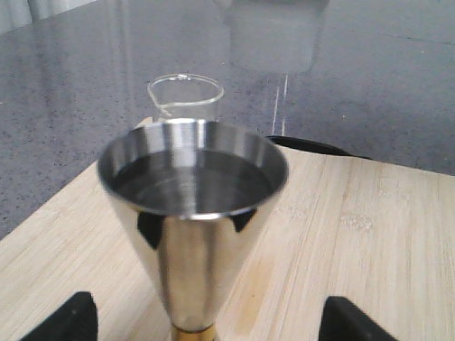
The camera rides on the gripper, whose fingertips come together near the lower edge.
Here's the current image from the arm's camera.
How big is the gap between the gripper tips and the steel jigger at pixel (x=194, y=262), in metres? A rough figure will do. 0.02 m in a straight line.
